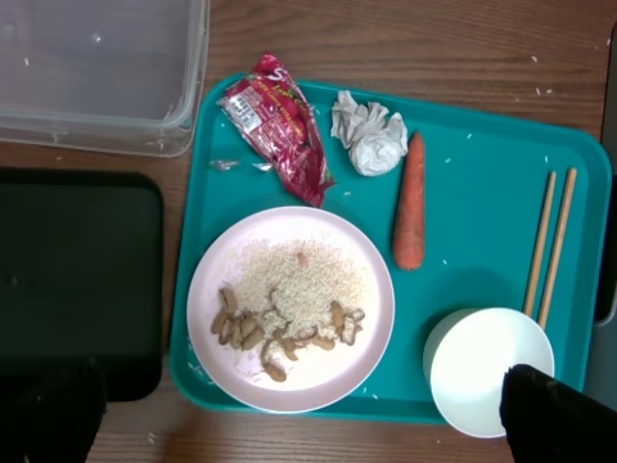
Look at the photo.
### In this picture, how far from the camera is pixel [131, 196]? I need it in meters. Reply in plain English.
Pixel [131, 196] appears at a camera distance of 0.366 meters.

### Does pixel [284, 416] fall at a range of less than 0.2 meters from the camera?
no

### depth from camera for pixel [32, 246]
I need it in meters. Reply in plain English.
In camera coordinates, pixel [32, 246] has a depth of 0.355 meters.

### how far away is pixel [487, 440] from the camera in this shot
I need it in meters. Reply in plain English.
The scene depth at pixel [487, 440] is 0.424 meters.

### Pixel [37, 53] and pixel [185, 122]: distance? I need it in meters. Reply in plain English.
The straight-line distance between pixel [37, 53] and pixel [185, 122] is 0.172 meters.

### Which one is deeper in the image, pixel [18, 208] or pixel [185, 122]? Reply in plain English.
Looking at pixel [185, 122] and pixel [18, 208], the one further back is pixel [18, 208].

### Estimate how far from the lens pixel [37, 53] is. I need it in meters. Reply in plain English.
The scene depth at pixel [37, 53] is 0.351 meters.

